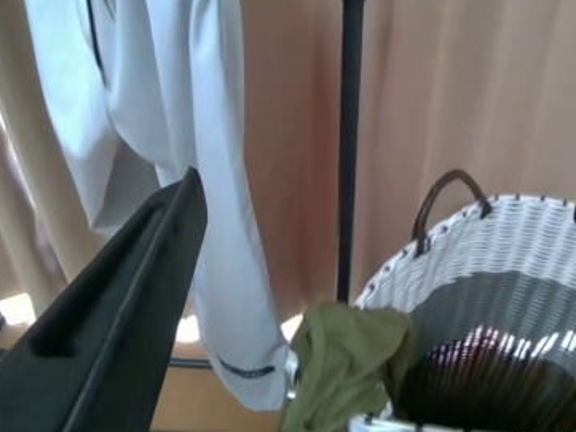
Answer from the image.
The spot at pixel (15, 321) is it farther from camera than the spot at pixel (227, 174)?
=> yes
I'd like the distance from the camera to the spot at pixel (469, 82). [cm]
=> ~73.9 cm
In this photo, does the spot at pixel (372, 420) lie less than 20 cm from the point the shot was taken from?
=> no
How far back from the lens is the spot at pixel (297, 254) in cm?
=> ~99.8 cm
